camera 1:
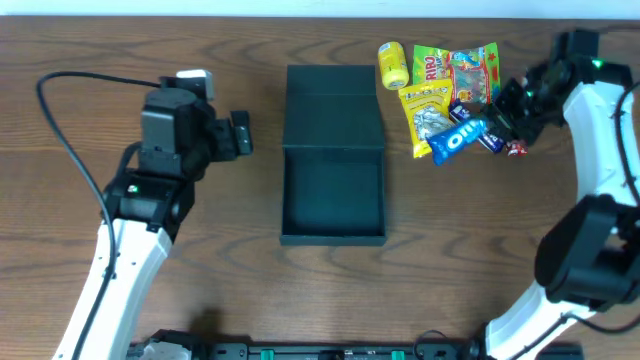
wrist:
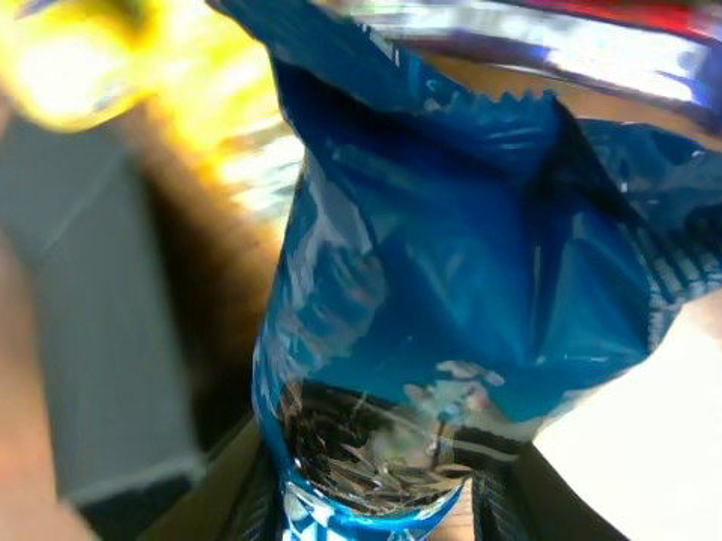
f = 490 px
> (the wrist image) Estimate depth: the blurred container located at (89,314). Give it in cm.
33.9
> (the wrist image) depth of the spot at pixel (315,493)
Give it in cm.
7.6
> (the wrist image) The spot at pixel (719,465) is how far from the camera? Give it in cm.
20.7
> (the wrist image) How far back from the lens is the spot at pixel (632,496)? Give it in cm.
23.3
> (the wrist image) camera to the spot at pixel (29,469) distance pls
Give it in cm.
60.2
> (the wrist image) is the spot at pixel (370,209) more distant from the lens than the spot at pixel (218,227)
No.
